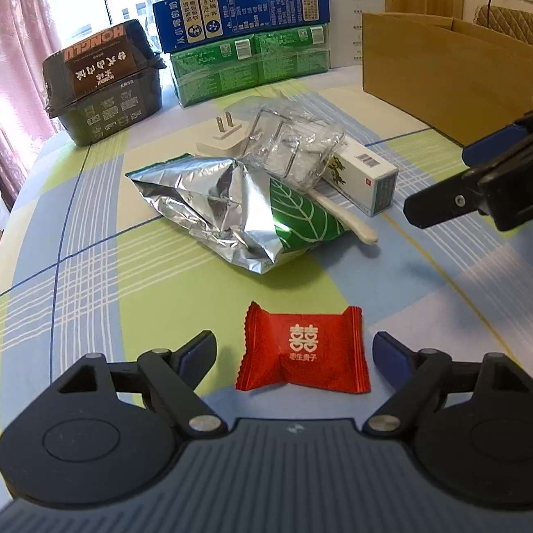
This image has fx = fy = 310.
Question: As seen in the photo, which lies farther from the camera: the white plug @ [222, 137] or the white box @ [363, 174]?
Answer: white plug

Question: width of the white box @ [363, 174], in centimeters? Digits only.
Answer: 5.6

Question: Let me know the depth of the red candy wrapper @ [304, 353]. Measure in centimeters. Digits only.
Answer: 13.9

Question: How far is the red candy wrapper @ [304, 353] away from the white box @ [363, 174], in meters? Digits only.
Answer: 0.132

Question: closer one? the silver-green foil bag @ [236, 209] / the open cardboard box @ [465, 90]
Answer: silver-green foil bag

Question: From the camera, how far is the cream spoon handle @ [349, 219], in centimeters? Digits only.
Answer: 19.9

